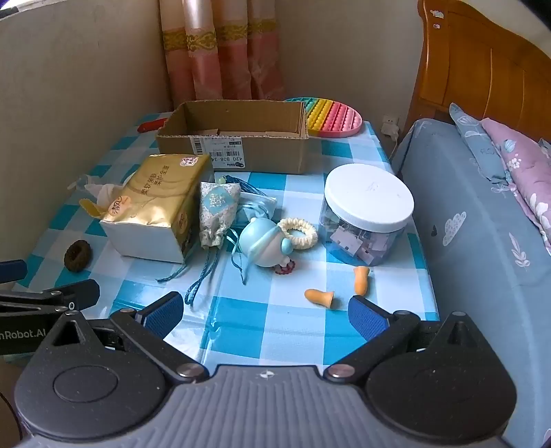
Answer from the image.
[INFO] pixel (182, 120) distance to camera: 16.4 inches
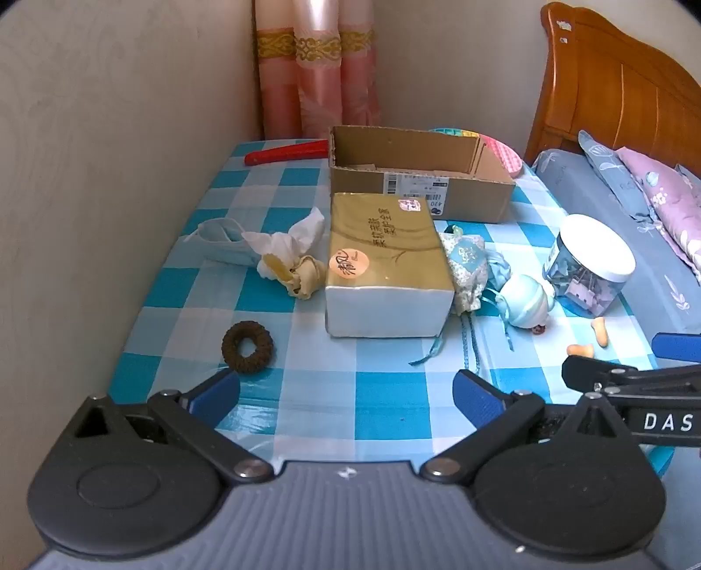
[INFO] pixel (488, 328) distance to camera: 10.7 inches
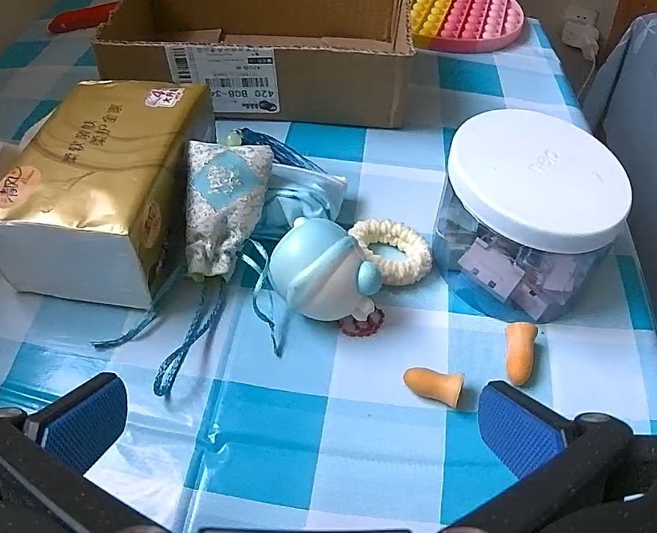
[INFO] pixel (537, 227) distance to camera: 8.9 inches
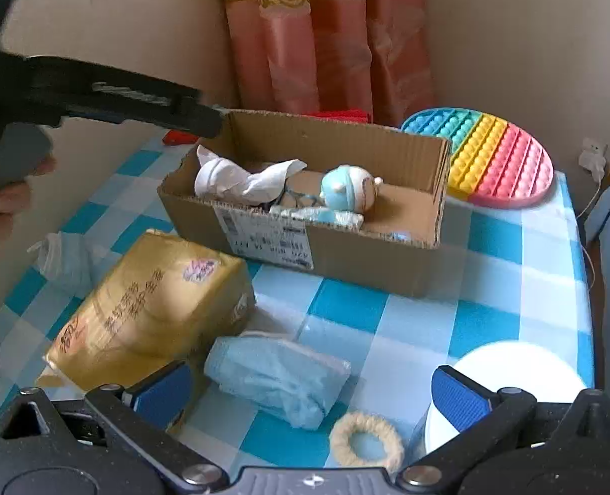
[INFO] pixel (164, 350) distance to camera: 7.8 inches
